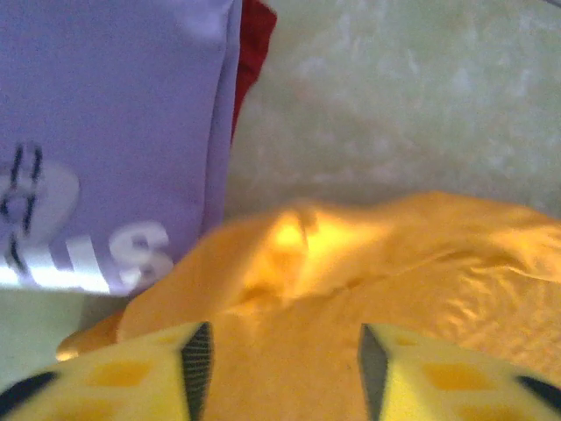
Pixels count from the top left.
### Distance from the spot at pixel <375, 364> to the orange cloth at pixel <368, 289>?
Roughly 19.3 cm in a straight line.

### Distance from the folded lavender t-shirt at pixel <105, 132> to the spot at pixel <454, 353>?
Roughly 16.5 cm in a straight line.

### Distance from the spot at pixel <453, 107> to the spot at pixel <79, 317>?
Roughly 32.9 cm in a straight line.

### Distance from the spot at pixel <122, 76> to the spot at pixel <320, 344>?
Roughly 22.9 cm in a straight line.

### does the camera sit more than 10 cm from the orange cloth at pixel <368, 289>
yes

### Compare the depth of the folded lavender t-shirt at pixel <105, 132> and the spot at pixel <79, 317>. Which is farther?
Looks like the spot at pixel <79, 317>.

